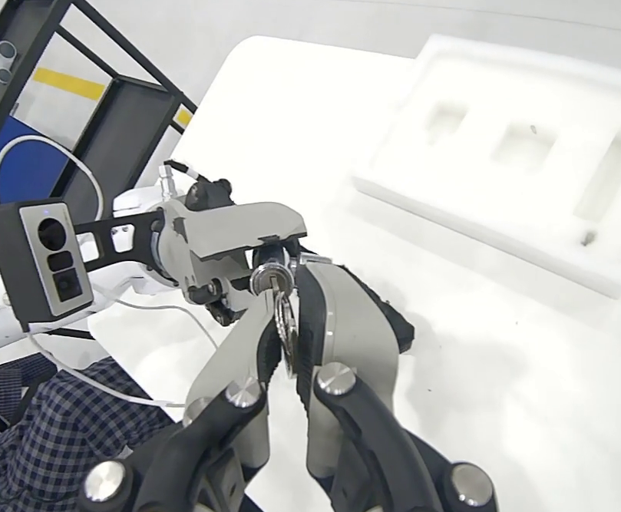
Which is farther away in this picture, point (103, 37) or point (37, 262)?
point (103, 37)
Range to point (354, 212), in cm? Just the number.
48.6
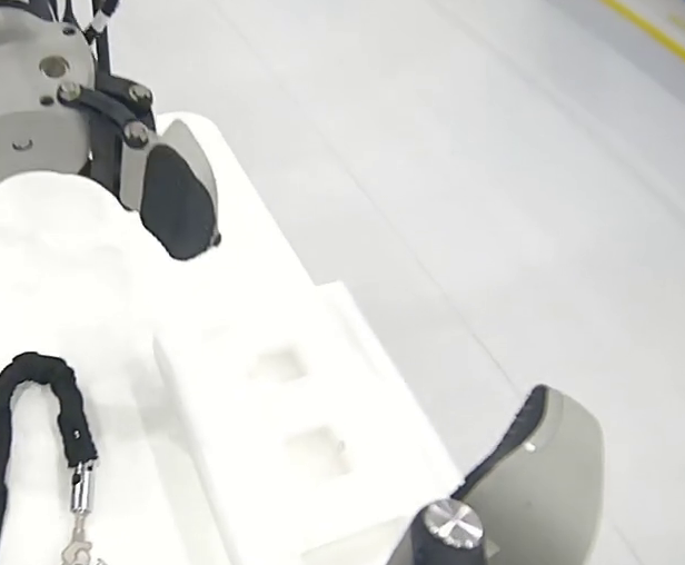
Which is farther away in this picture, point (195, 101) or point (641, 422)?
point (195, 101)
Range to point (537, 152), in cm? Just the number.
195.7
